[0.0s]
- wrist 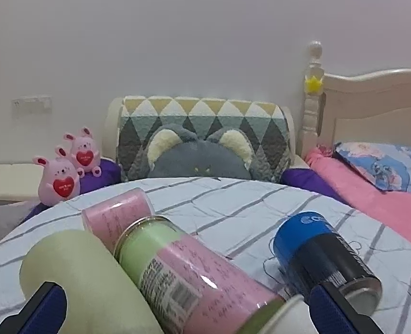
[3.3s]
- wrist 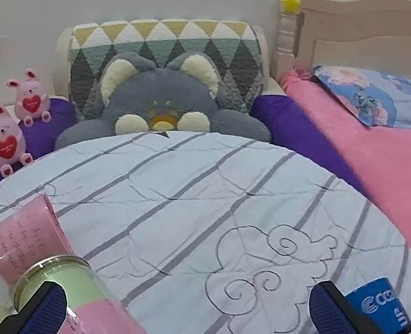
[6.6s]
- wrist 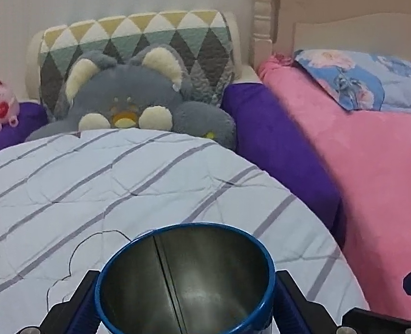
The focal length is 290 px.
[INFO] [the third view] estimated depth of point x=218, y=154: 13.6 inches
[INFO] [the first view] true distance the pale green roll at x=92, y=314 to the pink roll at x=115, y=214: 5.7 inches
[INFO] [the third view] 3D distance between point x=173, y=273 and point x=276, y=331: 4.0 inches
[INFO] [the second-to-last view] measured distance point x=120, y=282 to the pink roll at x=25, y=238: 3.4 inches
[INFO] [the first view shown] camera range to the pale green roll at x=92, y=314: 5.4 inches
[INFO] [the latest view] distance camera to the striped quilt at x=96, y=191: 11.6 inches
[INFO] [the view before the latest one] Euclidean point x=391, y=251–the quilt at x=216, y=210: 7.9 inches
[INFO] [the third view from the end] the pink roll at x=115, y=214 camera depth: 10.8 inches
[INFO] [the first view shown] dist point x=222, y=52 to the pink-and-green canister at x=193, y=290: 46.0 inches
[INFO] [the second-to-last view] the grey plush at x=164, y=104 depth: 32.8 inches
